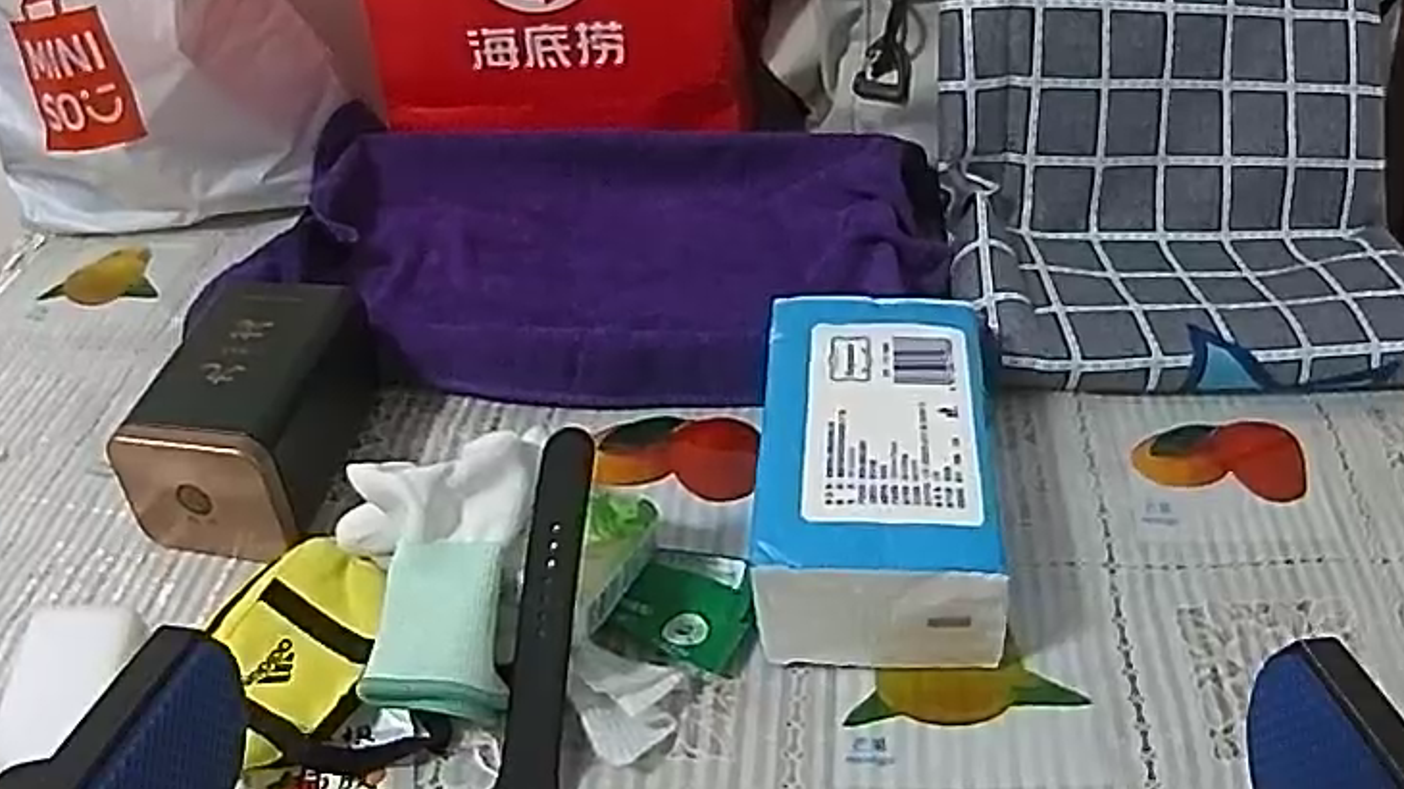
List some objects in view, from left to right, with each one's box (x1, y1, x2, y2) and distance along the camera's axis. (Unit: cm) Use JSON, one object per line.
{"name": "yellow black pouch", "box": [204, 537, 440, 774], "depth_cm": 40.8}
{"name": "purple cloth", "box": [206, 110, 946, 408], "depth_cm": 64.5}
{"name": "small green box", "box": [600, 550, 754, 677], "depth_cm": 44.1}
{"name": "blue white box", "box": [748, 296, 1008, 668], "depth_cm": 40.1}

